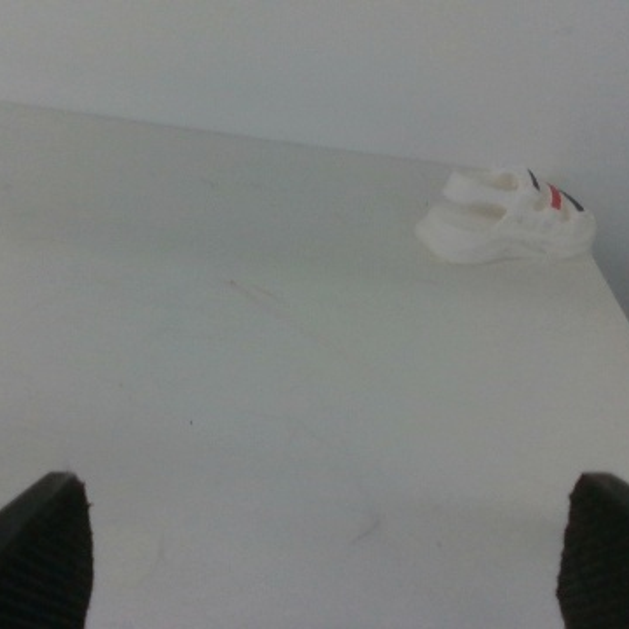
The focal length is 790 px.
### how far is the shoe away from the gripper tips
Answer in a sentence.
From the fingertips, the distance to the shoe comes to 405 mm.

